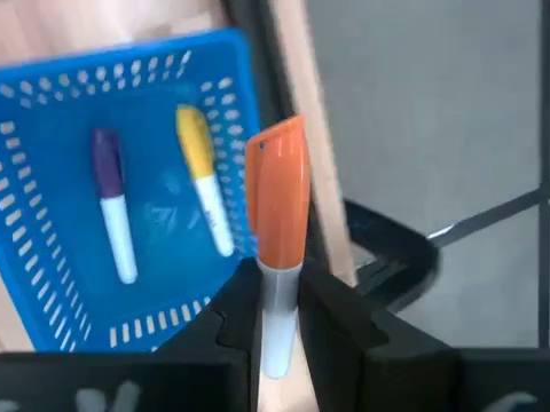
The camera is separated from the spot at pixel (28, 40) by 158 millimeters.
Between the spot at pixel (371, 390) and the spot at pixel (80, 141), the distance is 176 millimeters.
From where the picture was taken, the spot at pixel (72, 284) is about 188 millimeters away.
The estimated distance from the spot at pixel (28, 40) to the spot at pixel (390, 113) is 1185 millimeters.
The spot at pixel (80, 141) appears at a camera distance of 179 millimeters.
Between the spot at pixel (351, 112) and the spot at pixel (386, 115), the distance is 132 millimeters.
The photo places the spot at pixel (390, 113) at a depth of 1221 millimeters.
